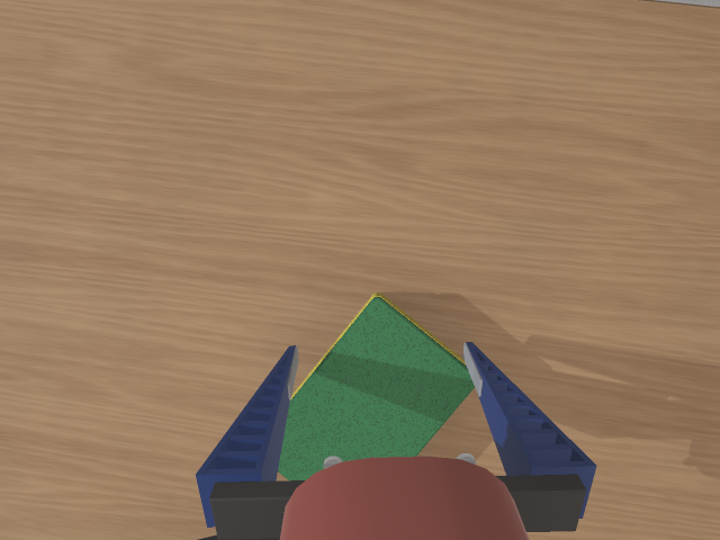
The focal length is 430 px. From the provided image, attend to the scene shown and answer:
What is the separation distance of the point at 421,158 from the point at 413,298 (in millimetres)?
68

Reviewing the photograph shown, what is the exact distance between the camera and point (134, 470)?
0.731ft

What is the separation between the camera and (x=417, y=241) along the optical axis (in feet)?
0.69

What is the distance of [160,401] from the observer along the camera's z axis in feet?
0.72

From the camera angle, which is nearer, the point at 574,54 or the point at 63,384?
the point at 574,54

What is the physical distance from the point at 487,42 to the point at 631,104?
73mm

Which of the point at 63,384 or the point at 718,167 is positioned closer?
the point at 718,167

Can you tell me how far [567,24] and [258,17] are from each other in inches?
5.74

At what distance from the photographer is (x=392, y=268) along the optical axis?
211mm

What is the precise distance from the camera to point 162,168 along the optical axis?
0.21 m

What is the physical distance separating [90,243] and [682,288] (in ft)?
0.95

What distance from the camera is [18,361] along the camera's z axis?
0.730 ft

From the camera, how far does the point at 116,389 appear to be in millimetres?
221

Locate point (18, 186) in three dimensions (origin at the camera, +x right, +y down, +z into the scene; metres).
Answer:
(-0.172, -0.042, 0.218)

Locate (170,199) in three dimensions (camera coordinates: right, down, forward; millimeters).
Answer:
(-94, -35, 214)

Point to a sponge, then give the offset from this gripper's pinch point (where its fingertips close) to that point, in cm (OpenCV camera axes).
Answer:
(372, 393), offset (-0.4, 1.8, -0.2)

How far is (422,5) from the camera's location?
203 millimetres
